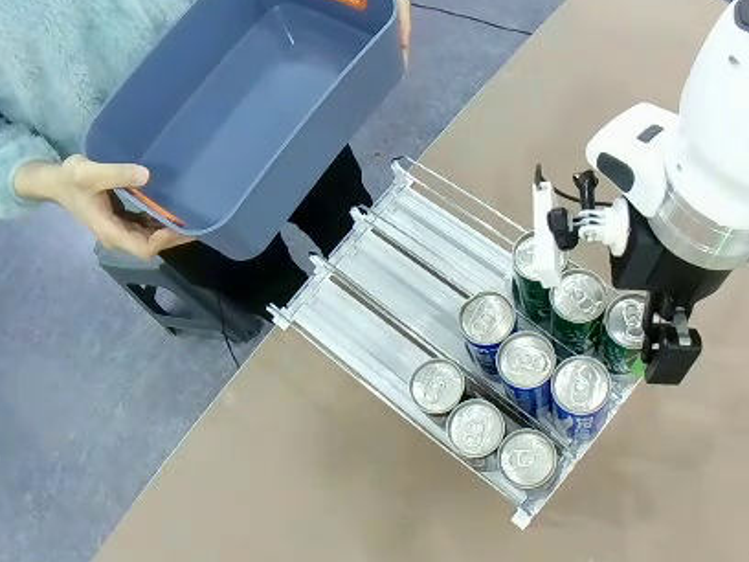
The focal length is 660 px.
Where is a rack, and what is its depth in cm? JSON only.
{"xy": [379, 307], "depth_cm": 75.9}
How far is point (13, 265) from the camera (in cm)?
210.3
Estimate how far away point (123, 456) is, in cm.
179.3
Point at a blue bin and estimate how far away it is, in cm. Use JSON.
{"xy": [272, 70], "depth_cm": 64.2}
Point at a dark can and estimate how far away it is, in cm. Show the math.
Position in the image: (582, 386)
Edge pixels: (553, 398), (608, 398)
Apparent span = 608 - 553 = 55 px
Physical span: about 4.8 cm
Distance from the camera = focal length * physical span / apparent span = 660 * 4.8 / 55 = 57.6 cm
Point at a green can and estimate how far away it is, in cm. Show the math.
Position in the image: (582, 294)
Edge pixels: (551, 304), (601, 317)
Apparent span = sqrt((601 - 551)^2 + (317 - 304)^2) = 52 px
Physical span: about 4.6 cm
Distance from the camera = focal length * physical span / apparent span = 660 * 4.6 / 52 = 58.4 cm
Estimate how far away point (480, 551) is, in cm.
66.7
